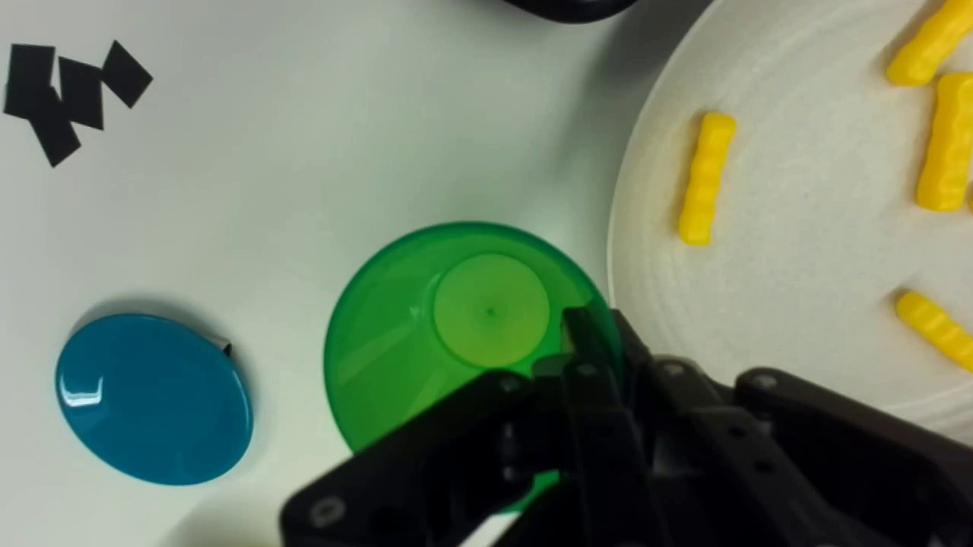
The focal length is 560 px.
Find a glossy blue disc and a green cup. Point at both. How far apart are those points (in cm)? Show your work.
Glossy blue disc: at (153, 399), depth: about 27.8 cm
Green cup: at (395, 342), depth: about 18.7 cm
Offset in the image plane: about 14.1 cm
Depth offset = 27.8 - 18.7 = 9.1 cm
Total distance = sqrt(offset in the image plane^2 + depth offset^2) = sqrt(14.1^2 + 9.1^2) = 16.8 cm
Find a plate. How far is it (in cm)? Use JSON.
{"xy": [806, 303], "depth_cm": 25.2}
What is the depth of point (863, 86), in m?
0.221
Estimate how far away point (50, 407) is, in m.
0.292
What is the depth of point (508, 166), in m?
0.240
